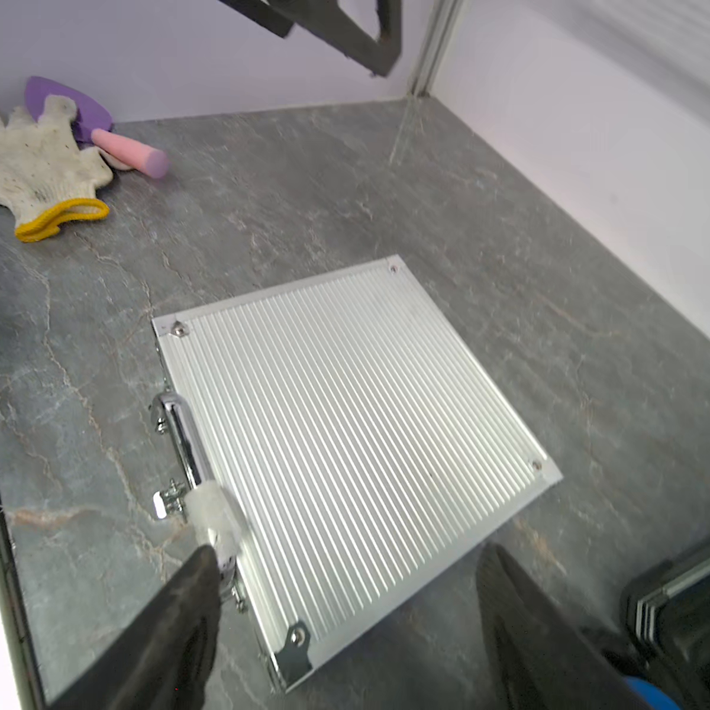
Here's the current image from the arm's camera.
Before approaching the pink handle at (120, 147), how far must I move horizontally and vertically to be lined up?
left 22.7 cm, up 7.6 cm
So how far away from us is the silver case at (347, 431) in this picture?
31.2 cm
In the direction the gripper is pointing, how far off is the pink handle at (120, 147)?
36.8 cm
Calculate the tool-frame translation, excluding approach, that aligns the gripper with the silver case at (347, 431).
left 0.2 cm, down 10.7 cm
